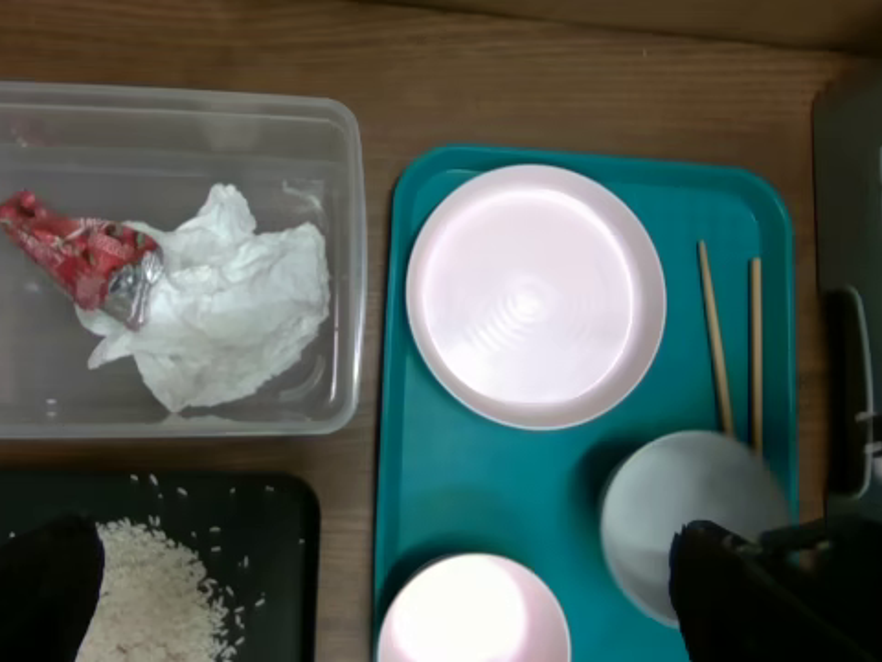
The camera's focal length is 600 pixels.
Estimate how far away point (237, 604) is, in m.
0.396
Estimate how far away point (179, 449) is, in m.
0.404
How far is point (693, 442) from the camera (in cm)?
40.6
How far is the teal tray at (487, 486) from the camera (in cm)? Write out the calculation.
Physical span ≈ 30.5 cm
Edges: (383, 397), (794, 414)
Span in the image = √((794 - 383)² + (414 - 397)²) = 411 px
Depth = focal length × physical span / span in the image = 600 × 30.5 / 411 = 44.5 cm
